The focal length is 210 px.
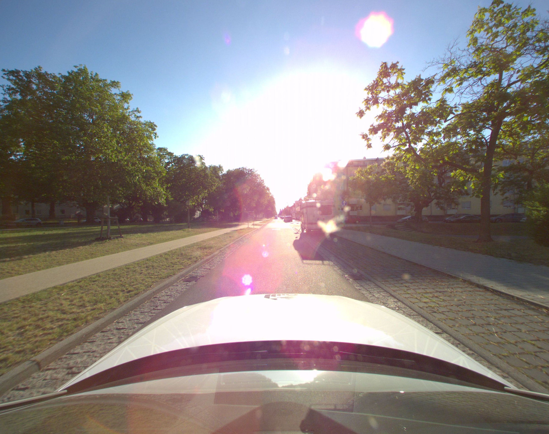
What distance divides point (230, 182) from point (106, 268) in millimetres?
39312

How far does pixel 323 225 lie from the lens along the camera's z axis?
50.3 feet

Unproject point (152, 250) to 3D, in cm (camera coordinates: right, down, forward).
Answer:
(-536, 144, 872)

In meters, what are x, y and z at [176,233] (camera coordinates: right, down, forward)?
(-7.74, 1.31, 15.68)

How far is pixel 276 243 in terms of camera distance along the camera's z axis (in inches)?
448

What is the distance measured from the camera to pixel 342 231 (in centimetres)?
1822

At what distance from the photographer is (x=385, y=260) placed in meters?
6.91

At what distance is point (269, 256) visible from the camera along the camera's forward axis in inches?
311

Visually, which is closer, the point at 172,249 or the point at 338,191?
the point at 172,249

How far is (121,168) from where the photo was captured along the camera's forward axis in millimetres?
10884

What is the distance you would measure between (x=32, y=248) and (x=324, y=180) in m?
50.1

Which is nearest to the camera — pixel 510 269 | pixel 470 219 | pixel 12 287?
pixel 12 287

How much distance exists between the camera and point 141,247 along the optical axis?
31.8 ft

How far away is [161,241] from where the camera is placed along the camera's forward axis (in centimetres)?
1171

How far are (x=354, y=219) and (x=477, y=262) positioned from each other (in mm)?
33955

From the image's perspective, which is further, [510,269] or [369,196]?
[369,196]

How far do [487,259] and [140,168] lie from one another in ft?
52.4

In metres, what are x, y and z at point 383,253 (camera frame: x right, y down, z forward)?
(4.05, 1.46, 7.94)

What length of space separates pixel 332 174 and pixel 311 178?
10.2 meters

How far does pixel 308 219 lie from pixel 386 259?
8450 millimetres

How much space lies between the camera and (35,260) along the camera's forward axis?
6286mm

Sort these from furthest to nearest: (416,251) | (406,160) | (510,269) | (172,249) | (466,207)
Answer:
(466,207), (406,160), (172,249), (416,251), (510,269)
